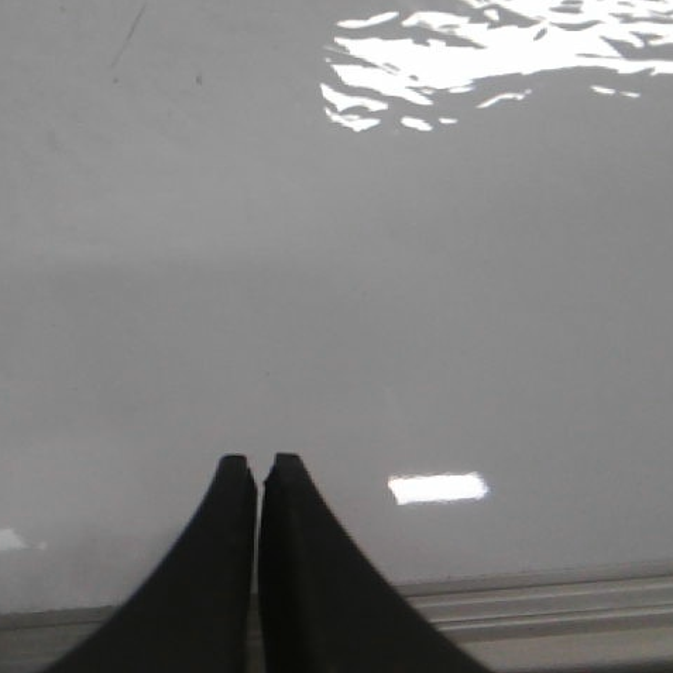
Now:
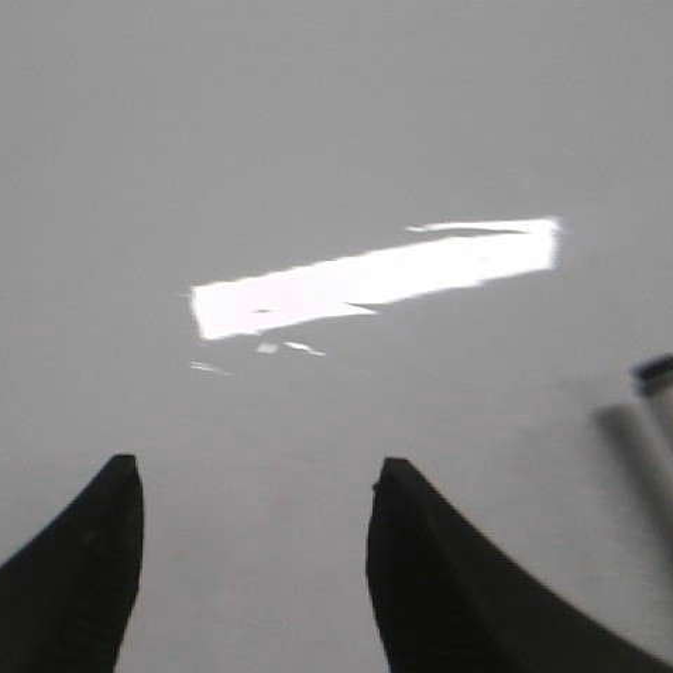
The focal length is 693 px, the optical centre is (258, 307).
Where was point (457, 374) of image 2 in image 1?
out of view
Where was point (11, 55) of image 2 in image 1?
out of view
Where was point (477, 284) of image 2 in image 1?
out of view
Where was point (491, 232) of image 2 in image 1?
out of view
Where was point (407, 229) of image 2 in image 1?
out of view
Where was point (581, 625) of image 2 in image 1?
on the gripper
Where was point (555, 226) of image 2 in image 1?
out of view
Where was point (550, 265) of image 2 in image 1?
out of view
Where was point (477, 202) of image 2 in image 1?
out of view
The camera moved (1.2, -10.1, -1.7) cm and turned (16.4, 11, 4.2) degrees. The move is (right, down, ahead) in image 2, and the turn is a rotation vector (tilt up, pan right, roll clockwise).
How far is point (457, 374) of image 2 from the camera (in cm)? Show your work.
Match in image 1: out of view, so can't triangulate
Depth by eye ≈ 22.0 cm
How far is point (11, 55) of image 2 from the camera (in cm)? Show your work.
Match in image 1: out of view, so can't triangulate
Depth by eye ≈ 26.0 cm
